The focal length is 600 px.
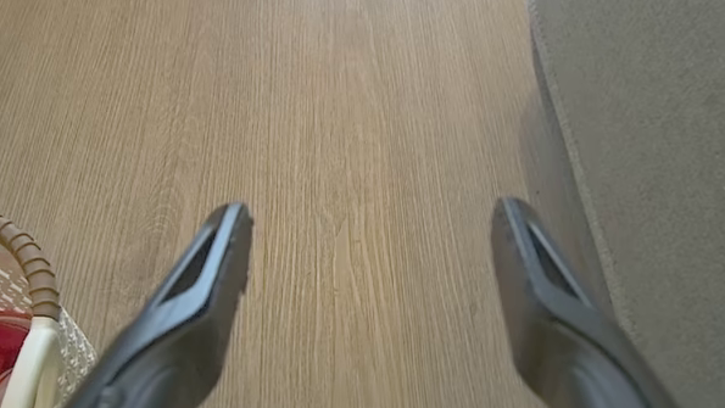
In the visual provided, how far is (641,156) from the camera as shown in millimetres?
258

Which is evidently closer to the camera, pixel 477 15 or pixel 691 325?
pixel 691 325

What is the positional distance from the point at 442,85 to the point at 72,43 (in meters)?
0.334

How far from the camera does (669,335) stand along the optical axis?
25.4 centimetres

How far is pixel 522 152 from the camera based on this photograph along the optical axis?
0.470m

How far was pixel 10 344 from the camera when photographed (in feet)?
1.132

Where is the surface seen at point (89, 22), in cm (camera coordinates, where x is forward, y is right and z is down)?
(54.1, -25.3, -16.7)

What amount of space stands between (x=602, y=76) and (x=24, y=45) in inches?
19.38

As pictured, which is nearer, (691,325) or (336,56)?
(691,325)

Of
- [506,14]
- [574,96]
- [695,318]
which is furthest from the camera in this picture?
[506,14]

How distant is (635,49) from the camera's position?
0.833ft

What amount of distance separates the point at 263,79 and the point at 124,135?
12.1 centimetres

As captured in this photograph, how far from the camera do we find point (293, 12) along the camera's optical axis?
544mm

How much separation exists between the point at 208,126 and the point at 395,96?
154 mm

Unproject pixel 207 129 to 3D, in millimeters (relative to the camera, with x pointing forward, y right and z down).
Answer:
(484, -124, -60)

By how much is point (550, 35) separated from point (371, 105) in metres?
0.181

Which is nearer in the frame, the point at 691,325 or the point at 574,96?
the point at 691,325

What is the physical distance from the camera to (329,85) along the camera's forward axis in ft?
1.649

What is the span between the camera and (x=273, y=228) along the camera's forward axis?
443 mm

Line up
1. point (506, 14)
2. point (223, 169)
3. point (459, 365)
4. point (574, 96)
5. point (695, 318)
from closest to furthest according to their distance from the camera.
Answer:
point (695, 318)
point (574, 96)
point (459, 365)
point (223, 169)
point (506, 14)

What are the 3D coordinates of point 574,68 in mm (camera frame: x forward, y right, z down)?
(315, 113, -72)

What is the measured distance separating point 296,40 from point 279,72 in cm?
3.9

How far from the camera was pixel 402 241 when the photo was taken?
1.435 feet
